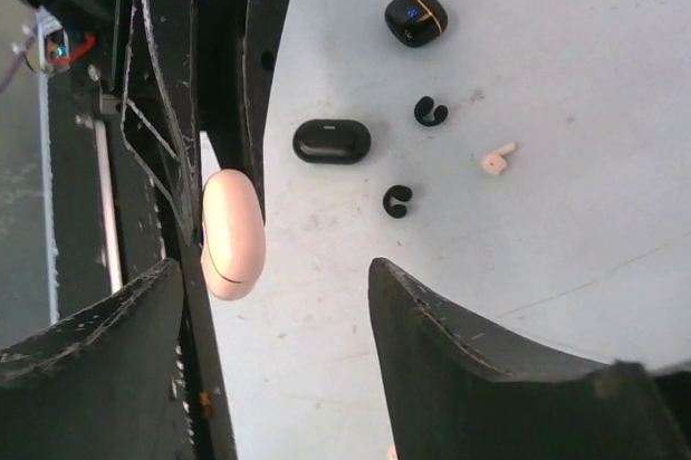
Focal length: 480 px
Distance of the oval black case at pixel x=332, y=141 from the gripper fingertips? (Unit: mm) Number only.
266

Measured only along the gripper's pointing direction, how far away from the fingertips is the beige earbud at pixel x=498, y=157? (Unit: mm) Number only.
183

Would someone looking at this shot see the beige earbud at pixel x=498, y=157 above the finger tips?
yes

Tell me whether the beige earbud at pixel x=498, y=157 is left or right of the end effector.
right

